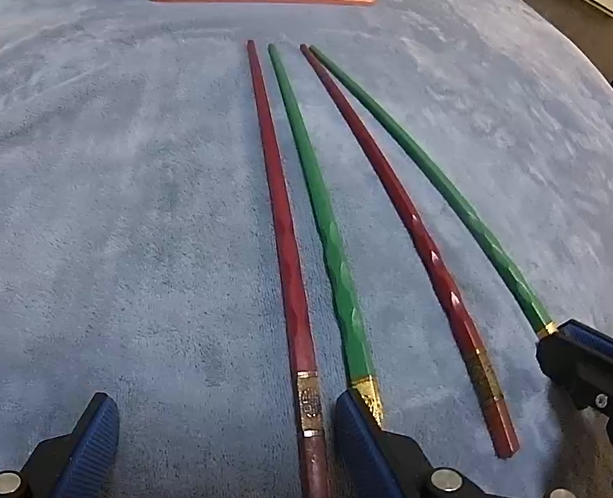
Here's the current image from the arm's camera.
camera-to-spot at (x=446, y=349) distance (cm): 14.4
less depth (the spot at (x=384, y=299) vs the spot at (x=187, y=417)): spot at (x=187, y=417)
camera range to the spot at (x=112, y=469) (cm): 10.0
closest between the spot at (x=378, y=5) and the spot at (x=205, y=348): spot at (x=205, y=348)
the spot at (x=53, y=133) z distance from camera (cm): 16.9
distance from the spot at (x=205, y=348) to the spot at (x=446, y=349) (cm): 8.4
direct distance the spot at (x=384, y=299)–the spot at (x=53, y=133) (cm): 16.3
